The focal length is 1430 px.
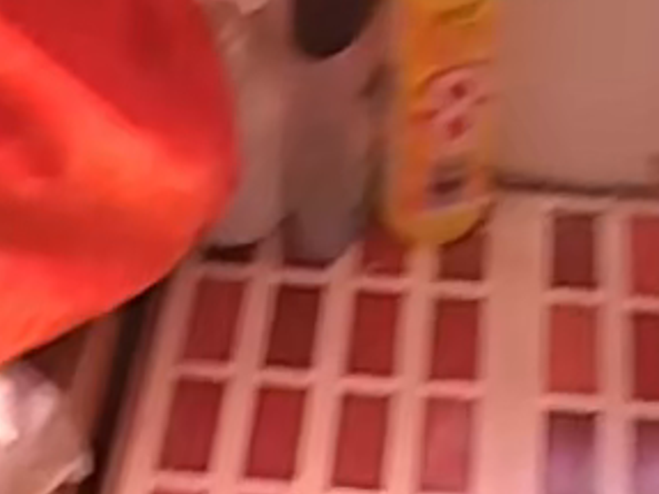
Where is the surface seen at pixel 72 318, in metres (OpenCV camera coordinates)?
(-0.106, 0.029, 0.588)

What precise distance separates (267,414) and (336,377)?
0.125ft

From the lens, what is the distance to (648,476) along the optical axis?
0.637 m

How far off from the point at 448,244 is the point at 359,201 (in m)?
0.050

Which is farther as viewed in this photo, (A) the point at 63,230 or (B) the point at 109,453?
(B) the point at 109,453

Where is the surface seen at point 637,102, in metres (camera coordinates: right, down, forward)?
(0.269, -0.126, 1.257)

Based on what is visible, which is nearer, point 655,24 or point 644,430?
point 644,430

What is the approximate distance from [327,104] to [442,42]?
70mm

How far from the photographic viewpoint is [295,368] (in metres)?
0.677

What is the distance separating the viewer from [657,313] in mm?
691

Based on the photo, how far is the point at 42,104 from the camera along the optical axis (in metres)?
0.529

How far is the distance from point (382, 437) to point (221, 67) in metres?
0.182

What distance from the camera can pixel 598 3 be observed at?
4.138 feet

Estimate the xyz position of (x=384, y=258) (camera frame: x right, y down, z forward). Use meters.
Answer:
(0.027, 0.006, 0.715)

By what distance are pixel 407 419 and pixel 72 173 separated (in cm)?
20.5

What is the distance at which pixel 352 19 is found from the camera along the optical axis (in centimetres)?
62.1

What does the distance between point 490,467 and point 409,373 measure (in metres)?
0.063

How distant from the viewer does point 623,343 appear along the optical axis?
0.681 metres

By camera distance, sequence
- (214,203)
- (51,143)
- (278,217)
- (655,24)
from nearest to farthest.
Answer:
1. (51,143)
2. (214,203)
3. (278,217)
4. (655,24)

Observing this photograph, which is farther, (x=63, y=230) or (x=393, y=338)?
(x=393, y=338)

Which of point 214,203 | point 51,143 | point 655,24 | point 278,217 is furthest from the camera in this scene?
point 655,24

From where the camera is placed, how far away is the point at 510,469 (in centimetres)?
63.7

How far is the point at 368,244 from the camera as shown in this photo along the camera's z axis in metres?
0.719
